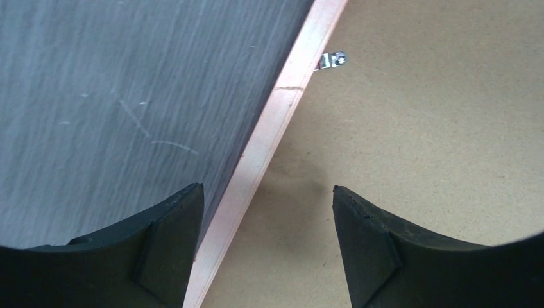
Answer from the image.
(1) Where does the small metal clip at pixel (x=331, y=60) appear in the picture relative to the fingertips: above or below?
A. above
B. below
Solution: A
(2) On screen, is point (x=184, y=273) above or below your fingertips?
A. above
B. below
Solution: B
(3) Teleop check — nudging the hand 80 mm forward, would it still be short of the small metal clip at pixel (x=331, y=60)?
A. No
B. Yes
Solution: A
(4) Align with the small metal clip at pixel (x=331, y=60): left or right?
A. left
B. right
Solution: B
